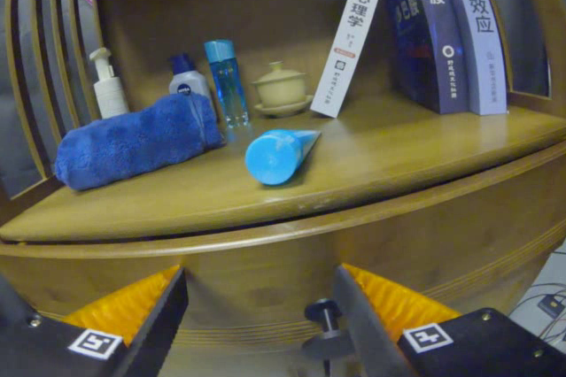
> If a push sent the lidded cup sliding toward the small square black-and-white marker tag at (95, 342), which direction would it head from the camera's viewpoint, right or left?
1. left
2. right
1. left
> Suppose the leaning white book at (351, 32) stays put and the small square black-and-white marker tag at (95, 342) gets nudged away from it. Seen from the camera, does the small square black-and-white marker tag at (95, 342) slide left or right?
1. left
2. right
1. left
> Starting at the middle of the photo, does the path to the dark blue book at (426, 21) head towards or away from the right border?
1. towards
2. away from
1. towards
> After img = np.fliplr(img), which side of the pale book at (476, 21) is the lidded cup on, right or left?
1. right
2. left
1. right
> Is the pixel column number of the dark blue book at (426, 21) higher than that of the image's centre column?
1. no
2. yes
2. yes
> Picture a shutter sliding down over the image from the top. Which gets covered first: the blue tube or the pale book at (476, 21)?
1. the pale book
2. the blue tube
1. the pale book
